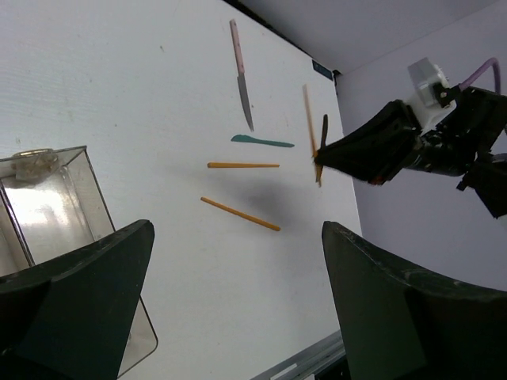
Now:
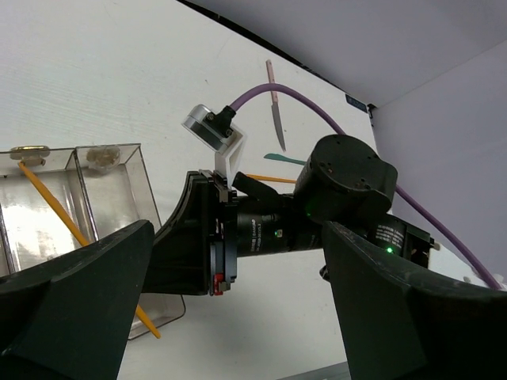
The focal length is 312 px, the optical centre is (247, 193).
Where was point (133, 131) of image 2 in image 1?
[73, 120]
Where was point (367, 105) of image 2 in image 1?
[333, 72]
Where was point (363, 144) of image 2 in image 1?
moved
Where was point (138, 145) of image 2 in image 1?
[83, 148]
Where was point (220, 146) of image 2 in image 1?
moved
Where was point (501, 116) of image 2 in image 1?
hidden
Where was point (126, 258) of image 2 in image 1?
on the gripper
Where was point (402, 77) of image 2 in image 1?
[371, 44]
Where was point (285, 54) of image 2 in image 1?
[250, 11]
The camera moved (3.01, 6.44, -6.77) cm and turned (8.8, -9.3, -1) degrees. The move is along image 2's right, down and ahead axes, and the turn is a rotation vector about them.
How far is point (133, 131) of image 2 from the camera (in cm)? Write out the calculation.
Match in image 1: (73, 120)
Lens distortion: small
With the camera's turn undone = (73, 120) rotated by (-8.8, 9.3, 1) degrees = (138, 170)
Disparity in y = 170 − 131 = 39 px
Pixels from centre = 170 − 193 = -23 px
Depth = (focal length × move down − pixels from centre × move ahead) / disparity = (312 × 6.44 − (-23) × (-6.77)) / 39 = (2009.28 − 155.71) / 39 = 1853.57 / 39 = 47.5 cm
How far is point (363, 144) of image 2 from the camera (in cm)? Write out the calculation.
Match in image 1: it moved, so can't triangulate
Depth ≈ 24.7 cm
